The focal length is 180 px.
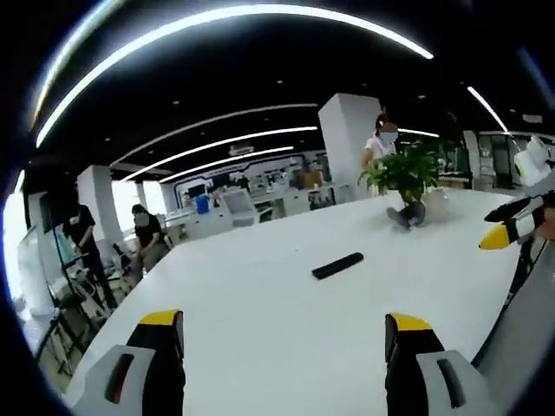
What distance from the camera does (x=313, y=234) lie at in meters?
0.764

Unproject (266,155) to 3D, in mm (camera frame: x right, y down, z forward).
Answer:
(-562, -1863, 4820)

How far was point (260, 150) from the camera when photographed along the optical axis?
4802 millimetres

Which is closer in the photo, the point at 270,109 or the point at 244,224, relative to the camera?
the point at 244,224

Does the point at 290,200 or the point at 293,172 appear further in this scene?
the point at 293,172

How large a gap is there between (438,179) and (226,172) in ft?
16.131

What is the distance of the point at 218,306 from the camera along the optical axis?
0.385 m

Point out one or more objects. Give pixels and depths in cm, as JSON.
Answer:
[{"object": "remote control", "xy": [337, 265], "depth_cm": 45.2}]

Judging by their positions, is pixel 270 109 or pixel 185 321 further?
pixel 270 109

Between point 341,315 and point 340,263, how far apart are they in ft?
0.609

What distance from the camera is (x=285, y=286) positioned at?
0.428m

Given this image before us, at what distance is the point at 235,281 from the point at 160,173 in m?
5.526

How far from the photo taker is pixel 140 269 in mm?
1595

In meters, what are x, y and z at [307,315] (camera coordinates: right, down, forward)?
(0.039, 0.174, 0.314)

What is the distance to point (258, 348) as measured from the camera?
24.8cm

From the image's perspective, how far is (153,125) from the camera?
220.2 centimetres

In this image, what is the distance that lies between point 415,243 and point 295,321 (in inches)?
16.80

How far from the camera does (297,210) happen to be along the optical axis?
2829 millimetres
